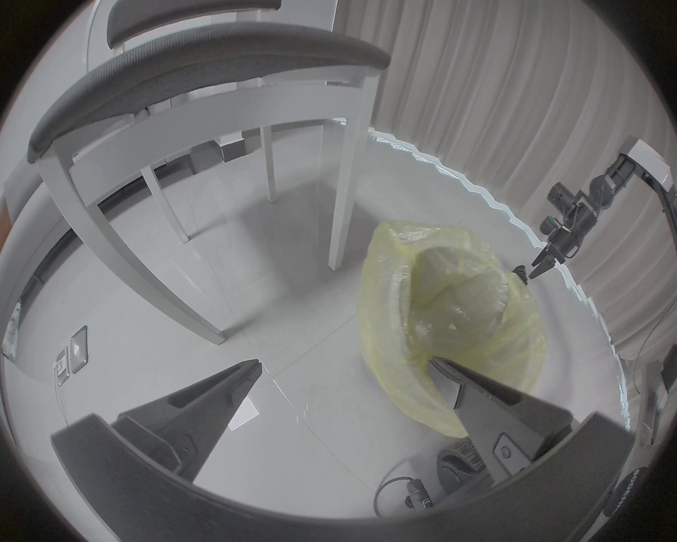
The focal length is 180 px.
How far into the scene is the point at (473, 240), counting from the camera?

approximately 24.0 centimetres

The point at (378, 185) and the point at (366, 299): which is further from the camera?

the point at (378, 185)

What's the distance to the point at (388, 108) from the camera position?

approximately 111.4 centimetres

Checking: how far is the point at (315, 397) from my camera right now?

approximately 31.1 centimetres

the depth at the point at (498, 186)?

approximately 87.1 centimetres

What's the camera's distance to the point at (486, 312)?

approximately 25.2 centimetres

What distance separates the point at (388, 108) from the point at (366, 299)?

approximately 165.6 centimetres

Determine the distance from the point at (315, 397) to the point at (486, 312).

approximately 34.9 centimetres

